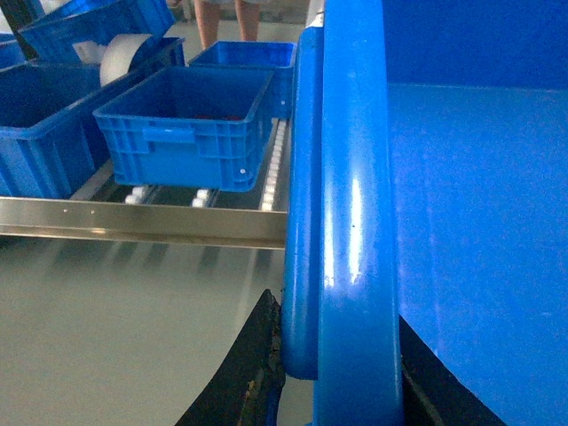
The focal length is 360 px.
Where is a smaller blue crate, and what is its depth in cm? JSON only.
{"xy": [206, 141], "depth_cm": 72.7}
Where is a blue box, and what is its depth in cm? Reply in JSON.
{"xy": [54, 148], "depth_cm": 69.8}
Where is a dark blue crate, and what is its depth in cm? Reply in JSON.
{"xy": [95, 21], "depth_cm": 103.7}
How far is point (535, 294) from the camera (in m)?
0.229
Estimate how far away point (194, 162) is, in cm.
76.3
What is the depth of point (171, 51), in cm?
130.2
